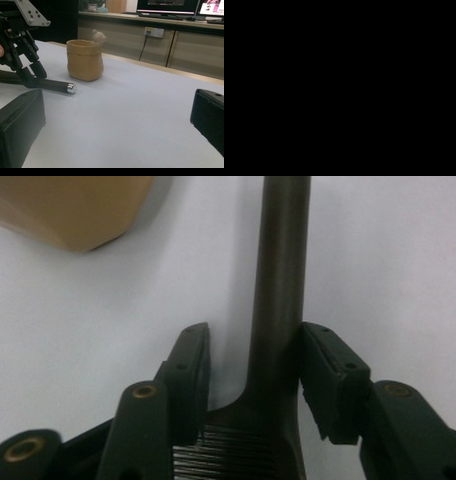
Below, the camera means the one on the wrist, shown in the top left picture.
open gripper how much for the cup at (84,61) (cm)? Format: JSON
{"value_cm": 7.8}
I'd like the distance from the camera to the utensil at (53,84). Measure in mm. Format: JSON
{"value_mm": 288}
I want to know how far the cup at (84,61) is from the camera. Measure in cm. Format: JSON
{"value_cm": 31.8}
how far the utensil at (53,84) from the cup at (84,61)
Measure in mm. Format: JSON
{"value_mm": 79}
